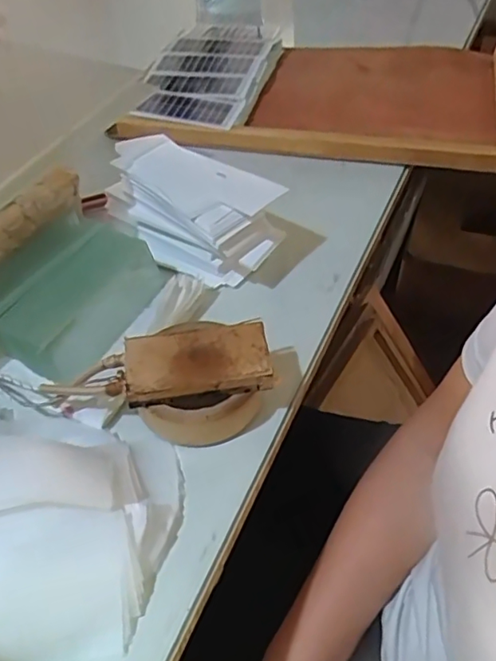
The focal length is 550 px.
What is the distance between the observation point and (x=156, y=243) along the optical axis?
1.725ft

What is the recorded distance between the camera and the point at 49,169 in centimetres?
47.2

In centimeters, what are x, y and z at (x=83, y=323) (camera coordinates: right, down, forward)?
(-13.5, -0.5, 45.6)

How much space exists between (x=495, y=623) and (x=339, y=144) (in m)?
0.525

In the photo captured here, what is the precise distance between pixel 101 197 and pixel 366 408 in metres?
0.668

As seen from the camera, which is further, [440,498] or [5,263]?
[5,263]

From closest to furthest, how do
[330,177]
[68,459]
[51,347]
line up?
[68,459]
[51,347]
[330,177]

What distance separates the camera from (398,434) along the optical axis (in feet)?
1.571

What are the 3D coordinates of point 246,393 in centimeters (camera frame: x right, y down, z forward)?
(-0.1, 4.3, 37.8)

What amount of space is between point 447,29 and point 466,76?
900 mm

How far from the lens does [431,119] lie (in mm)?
637

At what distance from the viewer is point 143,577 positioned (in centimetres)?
31.5

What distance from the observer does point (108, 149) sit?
0.529 m

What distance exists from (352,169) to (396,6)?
3.179ft

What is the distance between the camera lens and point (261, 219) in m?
0.472

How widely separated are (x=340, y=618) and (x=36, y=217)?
0.422 metres

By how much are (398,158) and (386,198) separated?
0.250 ft

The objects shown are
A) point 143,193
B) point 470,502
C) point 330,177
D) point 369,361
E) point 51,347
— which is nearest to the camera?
point 470,502

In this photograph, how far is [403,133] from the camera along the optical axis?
62.8cm

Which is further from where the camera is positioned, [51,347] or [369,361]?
[369,361]

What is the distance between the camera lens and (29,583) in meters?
0.301

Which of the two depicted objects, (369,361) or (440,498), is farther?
(369,361)

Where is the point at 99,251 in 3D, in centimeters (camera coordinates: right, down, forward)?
(-12.8, -6.8, 48.0)
